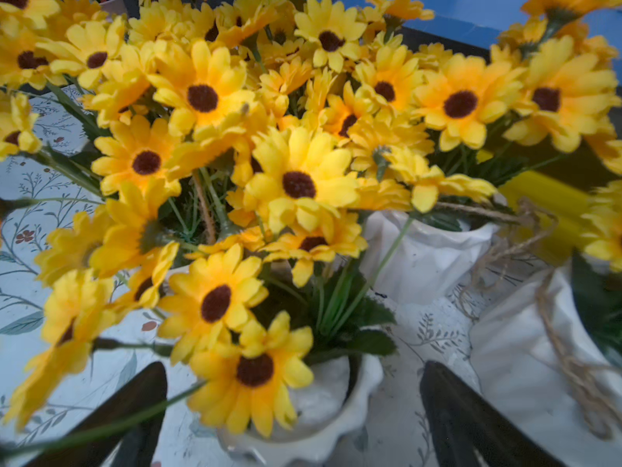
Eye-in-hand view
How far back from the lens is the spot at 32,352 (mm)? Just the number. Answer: 179
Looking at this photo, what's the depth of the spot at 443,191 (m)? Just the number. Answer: 0.088
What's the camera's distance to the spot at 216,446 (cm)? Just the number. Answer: 15.7
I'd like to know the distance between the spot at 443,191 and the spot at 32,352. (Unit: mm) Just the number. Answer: 276
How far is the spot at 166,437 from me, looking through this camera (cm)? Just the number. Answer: 15.8
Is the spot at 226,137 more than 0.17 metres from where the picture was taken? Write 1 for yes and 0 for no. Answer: 0
